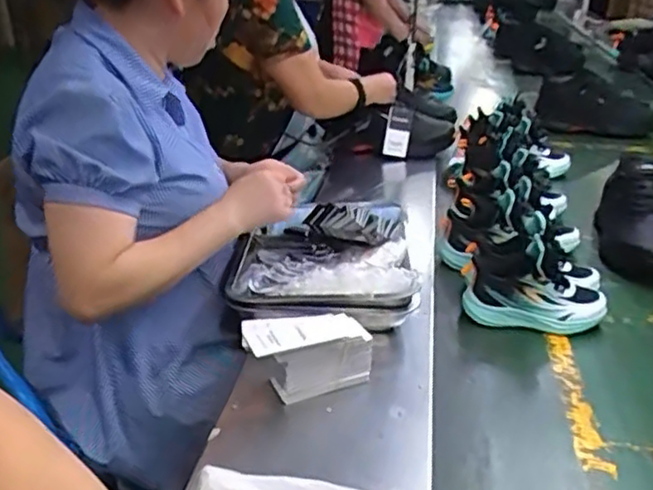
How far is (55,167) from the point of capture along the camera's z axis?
74.2 centimetres

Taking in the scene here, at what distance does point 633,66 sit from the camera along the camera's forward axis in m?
2.292

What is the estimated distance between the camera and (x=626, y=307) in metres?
0.998

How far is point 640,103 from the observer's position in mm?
1819

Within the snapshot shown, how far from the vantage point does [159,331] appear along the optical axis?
3.003 ft

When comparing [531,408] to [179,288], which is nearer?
[531,408]

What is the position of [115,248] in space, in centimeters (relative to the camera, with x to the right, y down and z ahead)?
(-24.8, 0.4, 77.8)

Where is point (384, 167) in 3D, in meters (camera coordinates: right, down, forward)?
(0.140, -0.186, 1.595)

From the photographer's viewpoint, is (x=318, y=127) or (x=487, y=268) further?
(x=318, y=127)

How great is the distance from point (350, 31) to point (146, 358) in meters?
1.996

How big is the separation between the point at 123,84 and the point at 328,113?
67.0 centimetres

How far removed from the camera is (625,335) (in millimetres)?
937

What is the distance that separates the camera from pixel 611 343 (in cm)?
91.6

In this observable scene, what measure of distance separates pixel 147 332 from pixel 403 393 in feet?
1.192

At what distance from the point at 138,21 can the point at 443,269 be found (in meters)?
0.613

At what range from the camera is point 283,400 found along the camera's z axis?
2.490 feet

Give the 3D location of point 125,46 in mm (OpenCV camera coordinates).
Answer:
(-252, -248, 839)

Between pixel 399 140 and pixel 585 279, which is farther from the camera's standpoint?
pixel 399 140

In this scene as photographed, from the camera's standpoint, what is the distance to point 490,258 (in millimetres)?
978

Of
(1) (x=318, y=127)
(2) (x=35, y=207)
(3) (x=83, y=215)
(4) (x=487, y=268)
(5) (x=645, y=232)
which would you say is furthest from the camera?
(1) (x=318, y=127)

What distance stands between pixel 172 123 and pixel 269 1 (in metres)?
0.439

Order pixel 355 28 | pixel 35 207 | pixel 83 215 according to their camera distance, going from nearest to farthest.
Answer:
pixel 83 215, pixel 35 207, pixel 355 28

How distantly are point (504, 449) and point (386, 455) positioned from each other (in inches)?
5.38
